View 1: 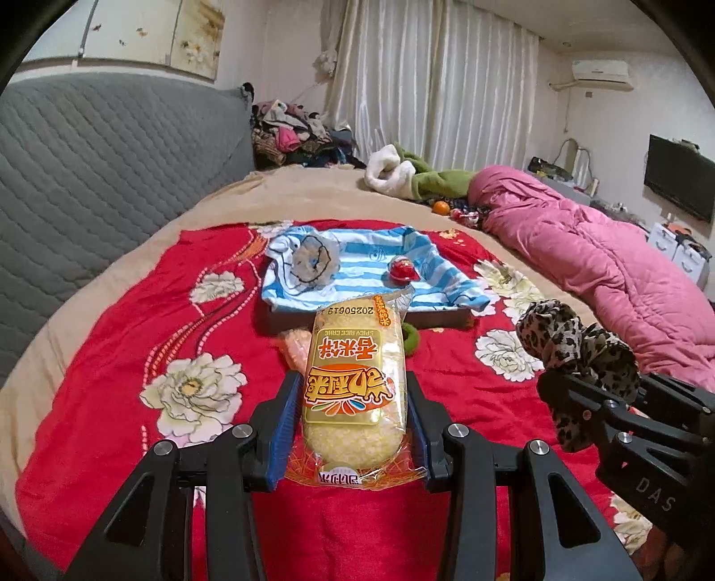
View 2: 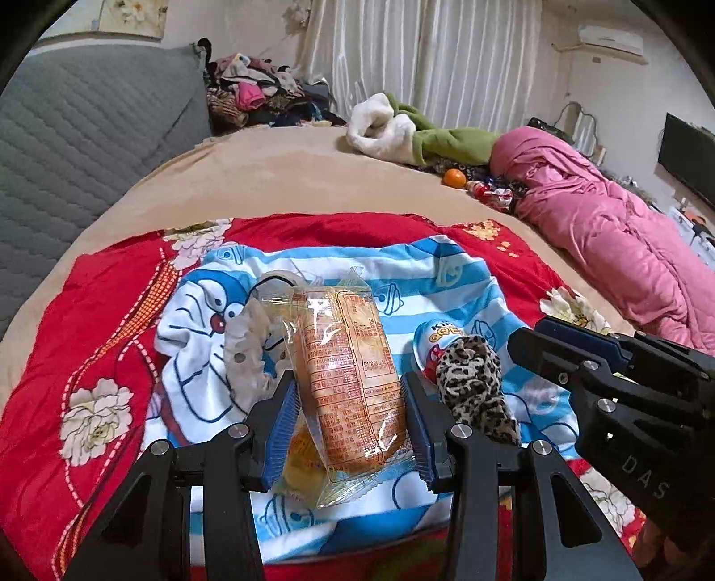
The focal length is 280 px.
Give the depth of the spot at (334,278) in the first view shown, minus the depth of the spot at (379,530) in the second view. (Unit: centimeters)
37.7cm
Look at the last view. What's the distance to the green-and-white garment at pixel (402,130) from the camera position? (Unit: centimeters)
72.5cm
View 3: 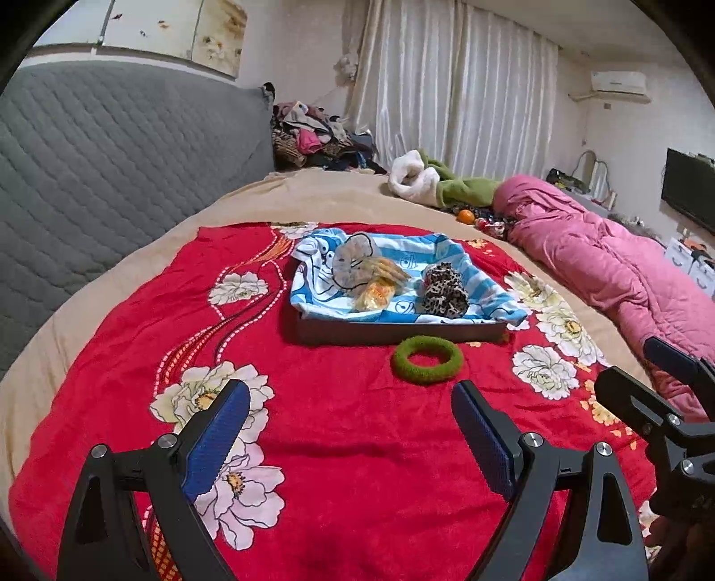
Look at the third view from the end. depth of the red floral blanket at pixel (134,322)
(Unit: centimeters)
32.5cm
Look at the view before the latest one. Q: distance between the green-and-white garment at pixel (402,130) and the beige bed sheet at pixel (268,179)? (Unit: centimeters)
46.4cm
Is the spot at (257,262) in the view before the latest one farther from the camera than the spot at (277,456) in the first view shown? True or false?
true
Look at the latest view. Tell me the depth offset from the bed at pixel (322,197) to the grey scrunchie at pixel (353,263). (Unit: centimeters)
-52.4cm
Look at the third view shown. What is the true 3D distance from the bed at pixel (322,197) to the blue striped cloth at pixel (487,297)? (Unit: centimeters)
75.9cm
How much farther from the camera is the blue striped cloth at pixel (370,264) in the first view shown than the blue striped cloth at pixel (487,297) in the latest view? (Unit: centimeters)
13.2cm
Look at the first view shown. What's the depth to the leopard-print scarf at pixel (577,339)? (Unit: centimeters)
11.0cm
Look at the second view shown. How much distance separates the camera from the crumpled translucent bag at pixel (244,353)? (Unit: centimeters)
18.1cm
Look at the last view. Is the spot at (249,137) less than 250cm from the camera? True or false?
true
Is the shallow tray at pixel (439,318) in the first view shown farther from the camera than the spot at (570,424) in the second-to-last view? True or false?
true
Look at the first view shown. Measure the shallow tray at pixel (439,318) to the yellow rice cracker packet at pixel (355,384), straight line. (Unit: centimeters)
33.0cm
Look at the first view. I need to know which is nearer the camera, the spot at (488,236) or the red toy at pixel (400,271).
the red toy at pixel (400,271)
